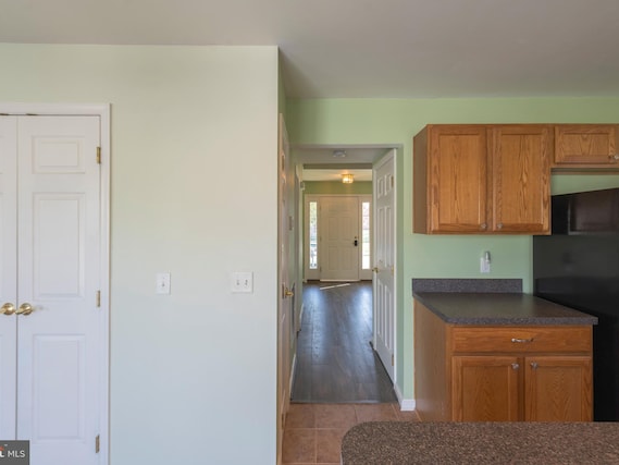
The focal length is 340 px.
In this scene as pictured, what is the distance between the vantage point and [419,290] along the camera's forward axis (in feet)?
8.75

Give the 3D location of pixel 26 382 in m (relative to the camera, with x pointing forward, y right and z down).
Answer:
(1.83, -1.53, 0.81)

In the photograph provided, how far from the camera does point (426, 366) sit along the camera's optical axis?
2.35 meters

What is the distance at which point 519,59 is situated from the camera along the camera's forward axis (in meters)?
2.05

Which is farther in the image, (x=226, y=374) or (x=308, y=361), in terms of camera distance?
(x=308, y=361)

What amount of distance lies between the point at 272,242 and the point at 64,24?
4.84ft

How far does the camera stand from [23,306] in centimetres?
183

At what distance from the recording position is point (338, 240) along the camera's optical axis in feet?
27.8

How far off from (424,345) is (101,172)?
2.29 metres

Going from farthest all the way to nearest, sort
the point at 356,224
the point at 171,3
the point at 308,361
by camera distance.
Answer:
the point at 356,224
the point at 308,361
the point at 171,3

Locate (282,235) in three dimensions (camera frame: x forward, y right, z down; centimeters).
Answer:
(214, -17, 2)

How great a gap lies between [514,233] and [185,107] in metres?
2.20

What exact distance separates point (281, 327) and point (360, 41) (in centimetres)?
167

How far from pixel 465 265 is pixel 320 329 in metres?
2.59

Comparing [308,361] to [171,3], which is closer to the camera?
[171,3]

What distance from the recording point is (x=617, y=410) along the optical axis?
1902 mm

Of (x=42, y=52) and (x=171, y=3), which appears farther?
(x=42, y=52)

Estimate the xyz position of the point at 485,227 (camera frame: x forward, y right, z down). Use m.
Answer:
(2.30, 1.16, -0.04)

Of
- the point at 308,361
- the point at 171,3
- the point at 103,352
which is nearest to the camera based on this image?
the point at 171,3

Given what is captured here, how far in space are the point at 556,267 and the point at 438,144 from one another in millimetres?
1140

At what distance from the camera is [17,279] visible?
6.00 ft

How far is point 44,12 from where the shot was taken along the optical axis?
5.15 ft

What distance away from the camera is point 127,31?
172 cm
